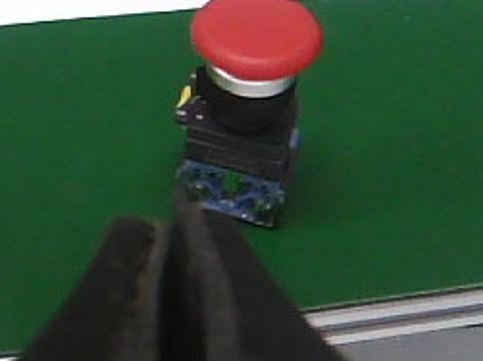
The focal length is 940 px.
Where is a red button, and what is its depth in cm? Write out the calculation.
Location: (256, 35)
Edges: (193, 34), (322, 34)
Apparent span = 322 − 193 = 129 px
Real span ≈ 3.8 cm
Depth = focal length × real span / apparent span = 940 × 3.8 / 129 = 27.7 cm
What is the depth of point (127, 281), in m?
0.10
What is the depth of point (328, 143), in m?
0.35
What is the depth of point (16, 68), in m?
0.37
